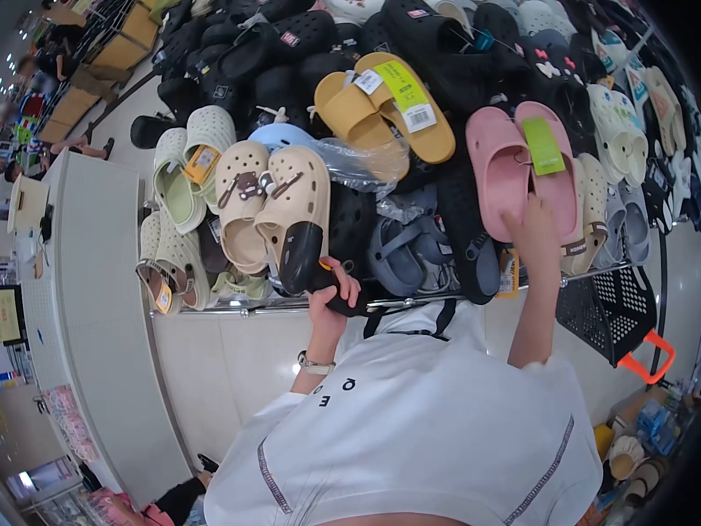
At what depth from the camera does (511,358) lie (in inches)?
12.48

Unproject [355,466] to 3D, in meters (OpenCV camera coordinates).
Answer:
(0.009, 0.148, 0.155)

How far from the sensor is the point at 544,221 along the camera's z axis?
275 mm

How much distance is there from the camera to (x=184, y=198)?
50.2 cm

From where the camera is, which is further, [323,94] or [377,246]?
[377,246]

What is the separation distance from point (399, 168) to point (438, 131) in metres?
0.102

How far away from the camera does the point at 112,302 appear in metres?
1.294

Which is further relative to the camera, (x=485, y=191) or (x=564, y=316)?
(x=564, y=316)

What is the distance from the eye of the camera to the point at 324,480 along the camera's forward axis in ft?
0.484

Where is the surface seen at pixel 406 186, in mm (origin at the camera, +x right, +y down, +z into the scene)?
(121, -159, 545)

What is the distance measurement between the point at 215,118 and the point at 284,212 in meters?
0.332

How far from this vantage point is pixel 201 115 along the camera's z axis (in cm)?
48.7

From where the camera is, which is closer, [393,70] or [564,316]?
[393,70]

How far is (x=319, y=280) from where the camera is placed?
0.351 m

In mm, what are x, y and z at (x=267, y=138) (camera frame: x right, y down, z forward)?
(-160, -251, 480)

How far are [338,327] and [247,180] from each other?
294mm

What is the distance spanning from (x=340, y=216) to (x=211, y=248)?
340 millimetres

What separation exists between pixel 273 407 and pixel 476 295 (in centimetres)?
40.4

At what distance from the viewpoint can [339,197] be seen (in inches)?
19.13

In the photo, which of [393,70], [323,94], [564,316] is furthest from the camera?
[564,316]

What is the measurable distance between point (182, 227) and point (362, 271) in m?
0.415

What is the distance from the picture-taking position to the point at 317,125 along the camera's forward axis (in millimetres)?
540

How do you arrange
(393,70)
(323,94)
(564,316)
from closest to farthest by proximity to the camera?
(393,70), (323,94), (564,316)
